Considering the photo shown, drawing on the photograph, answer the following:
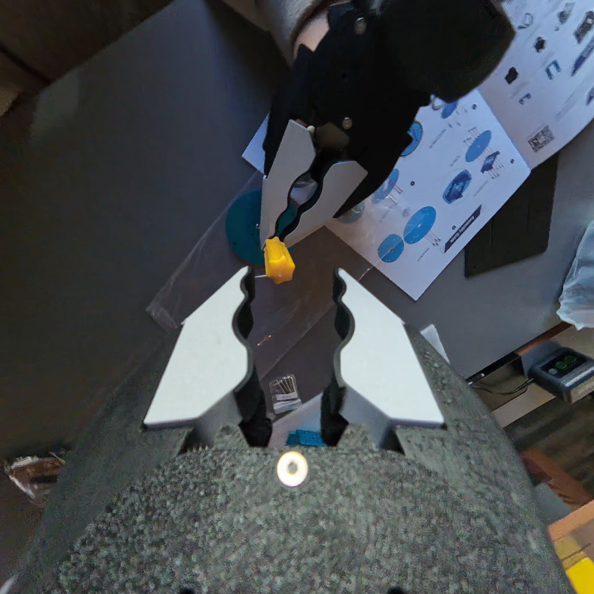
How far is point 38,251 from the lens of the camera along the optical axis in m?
0.245

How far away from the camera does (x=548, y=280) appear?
384 millimetres

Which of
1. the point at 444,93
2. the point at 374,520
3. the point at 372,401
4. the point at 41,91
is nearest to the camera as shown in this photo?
the point at 374,520

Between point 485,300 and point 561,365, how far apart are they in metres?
0.197

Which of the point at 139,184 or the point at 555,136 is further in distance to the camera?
the point at 555,136

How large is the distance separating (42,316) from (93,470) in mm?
312

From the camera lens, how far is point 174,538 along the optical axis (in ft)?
0.135

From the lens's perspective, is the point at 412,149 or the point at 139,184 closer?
the point at 139,184

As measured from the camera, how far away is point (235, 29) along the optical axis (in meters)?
0.218

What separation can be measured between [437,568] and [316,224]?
7.59 inches

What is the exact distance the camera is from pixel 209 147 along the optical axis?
0.243m

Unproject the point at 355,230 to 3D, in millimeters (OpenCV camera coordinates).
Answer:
(70, -79, 299)

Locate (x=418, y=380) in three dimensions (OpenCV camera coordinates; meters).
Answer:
(0.035, 0.024, 0.072)

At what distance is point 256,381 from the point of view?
83 millimetres

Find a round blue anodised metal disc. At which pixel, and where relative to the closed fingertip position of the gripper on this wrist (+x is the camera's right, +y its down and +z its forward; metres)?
(244, 225), offset (-0.056, -0.063, 0.117)

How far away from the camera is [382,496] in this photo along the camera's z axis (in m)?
0.046

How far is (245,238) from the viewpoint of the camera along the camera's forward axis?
27.5 cm

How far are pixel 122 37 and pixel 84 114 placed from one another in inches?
2.74
